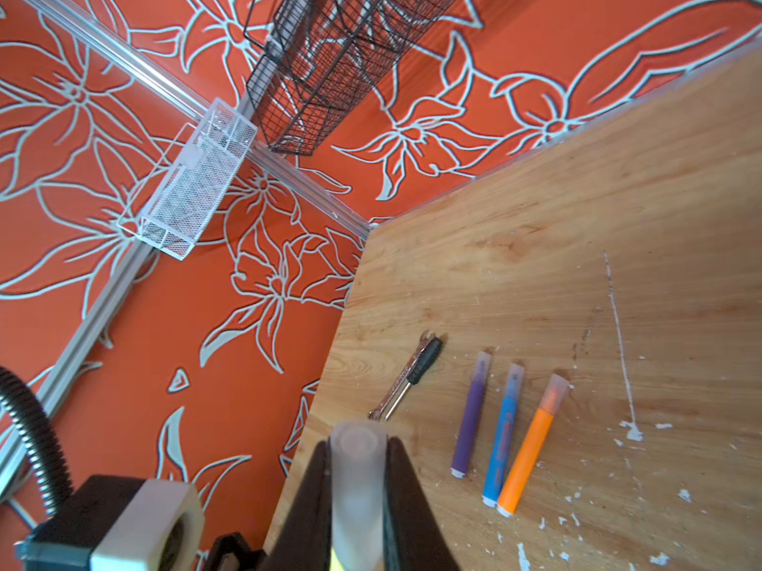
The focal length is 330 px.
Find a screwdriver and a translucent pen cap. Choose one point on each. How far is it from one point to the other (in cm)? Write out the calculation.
Screwdriver: at (430, 353), depth: about 47.8 cm
Translucent pen cap: at (558, 388), depth: about 32.4 cm
Gap in the image plane: about 9.2 cm
Depth gap = 47.8 - 32.4 = 15.4 cm
Distance = sqrt(gap in the image plane^2 + depth gap^2) = sqrt(9.2^2 + 15.4^2) = 17.9 cm
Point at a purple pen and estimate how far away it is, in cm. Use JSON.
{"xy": [476, 392], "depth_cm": 39.2}
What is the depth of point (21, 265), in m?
0.530
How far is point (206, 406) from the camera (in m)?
0.640
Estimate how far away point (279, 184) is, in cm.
81.1
